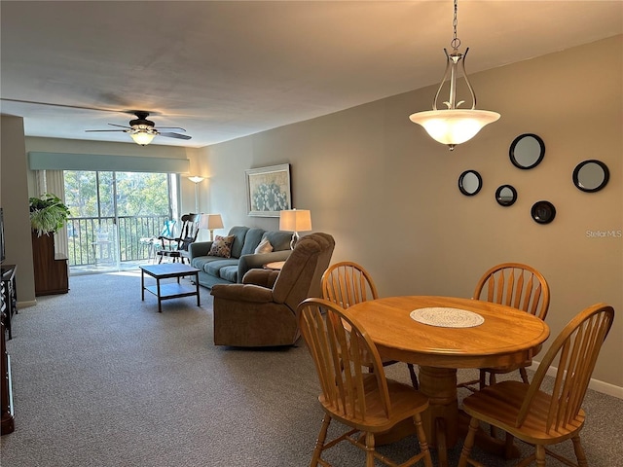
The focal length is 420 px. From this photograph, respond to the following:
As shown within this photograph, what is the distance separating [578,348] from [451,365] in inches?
19.0

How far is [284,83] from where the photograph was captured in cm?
375

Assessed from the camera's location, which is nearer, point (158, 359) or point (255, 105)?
point (158, 359)

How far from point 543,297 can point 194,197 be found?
7.36 meters

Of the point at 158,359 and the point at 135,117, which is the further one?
the point at 135,117

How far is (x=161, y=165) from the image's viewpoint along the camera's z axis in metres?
8.05

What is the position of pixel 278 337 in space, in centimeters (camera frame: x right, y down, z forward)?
(-29, 91, 374)

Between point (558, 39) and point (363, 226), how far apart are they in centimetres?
252

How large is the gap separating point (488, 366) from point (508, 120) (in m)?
2.28

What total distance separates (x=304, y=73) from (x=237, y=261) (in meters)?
3.37

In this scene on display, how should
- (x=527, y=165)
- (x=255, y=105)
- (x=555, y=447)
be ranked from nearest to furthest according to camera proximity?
(x=555, y=447)
(x=527, y=165)
(x=255, y=105)

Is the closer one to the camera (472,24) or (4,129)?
(472,24)

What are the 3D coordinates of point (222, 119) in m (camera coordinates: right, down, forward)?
(-1.14, -1.46, 5.41)

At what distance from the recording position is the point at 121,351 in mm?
3801

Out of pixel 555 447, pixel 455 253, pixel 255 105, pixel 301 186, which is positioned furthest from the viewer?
pixel 301 186

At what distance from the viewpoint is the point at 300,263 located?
3.57 meters

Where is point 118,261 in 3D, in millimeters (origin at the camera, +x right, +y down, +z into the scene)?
(-3693, 530, 8102)

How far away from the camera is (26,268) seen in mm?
5320

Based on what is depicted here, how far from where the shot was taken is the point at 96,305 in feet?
17.7

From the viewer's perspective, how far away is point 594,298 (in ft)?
9.67

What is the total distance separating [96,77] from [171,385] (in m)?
2.52

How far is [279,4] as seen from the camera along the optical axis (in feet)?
7.19

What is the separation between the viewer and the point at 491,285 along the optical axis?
2844 millimetres
